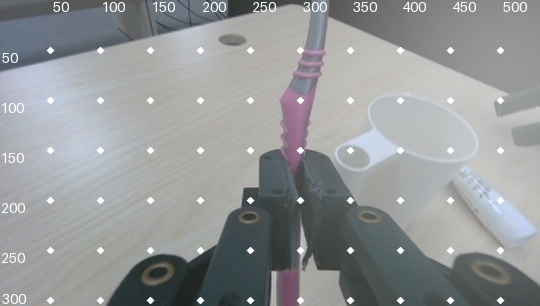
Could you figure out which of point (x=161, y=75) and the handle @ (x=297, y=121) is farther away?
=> point (x=161, y=75)
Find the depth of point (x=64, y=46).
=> around 169.0 centimetres
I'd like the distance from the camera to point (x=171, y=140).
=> around 29.7 centimetres
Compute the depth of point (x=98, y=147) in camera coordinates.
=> around 28.2 centimetres
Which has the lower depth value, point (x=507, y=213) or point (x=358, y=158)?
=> point (x=358, y=158)
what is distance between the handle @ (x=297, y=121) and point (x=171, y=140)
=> around 23.8 centimetres
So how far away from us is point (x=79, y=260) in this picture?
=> around 20.2 centimetres
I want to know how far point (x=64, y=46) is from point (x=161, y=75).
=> around 180.0 centimetres
